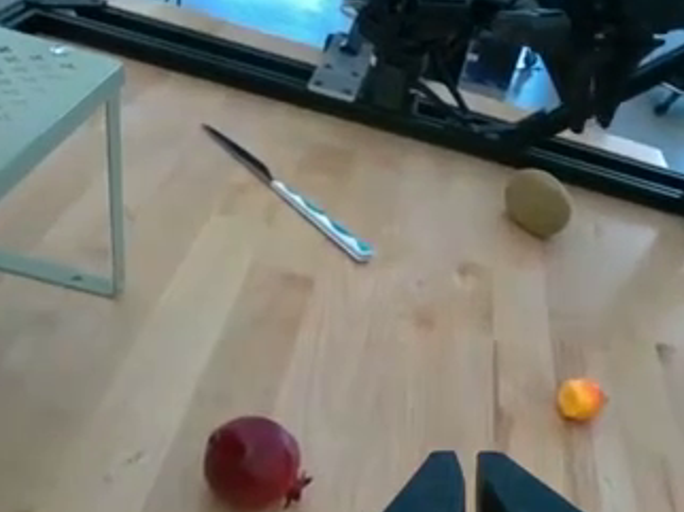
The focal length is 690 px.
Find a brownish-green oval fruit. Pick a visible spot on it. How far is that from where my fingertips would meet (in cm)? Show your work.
Where the fingertips would meet: pixel (464, 475), depth ≈ 11.0 cm
Brownish-green oval fruit: pixel (534, 192), depth ≈ 63.5 cm
Forward = object depth - fingertip depth = 63.5 - 11.0 = 52.5 cm
Right of the fingertips ≈ 11.3 cm
Down from the fingertips ≈ -16.9 cm
Straight-line distance = √(forward² + right² + down²) = √(52.5² + 11.3² + (-16.9)²) = 56.3 cm
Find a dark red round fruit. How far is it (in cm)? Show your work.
Pixel: (255, 476)
Opposite edges: (206, 480), (299, 449)
Apparent size = √((299 - 206)² + (480 - 449)²) = 98 px
Real size ≈ 4.9 cm
Depth = focal length · real size / apparent size = 690 · 4.9 / 98 = 34.5 cm
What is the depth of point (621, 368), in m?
0.54
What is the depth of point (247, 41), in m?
0.79
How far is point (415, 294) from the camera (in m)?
0.54
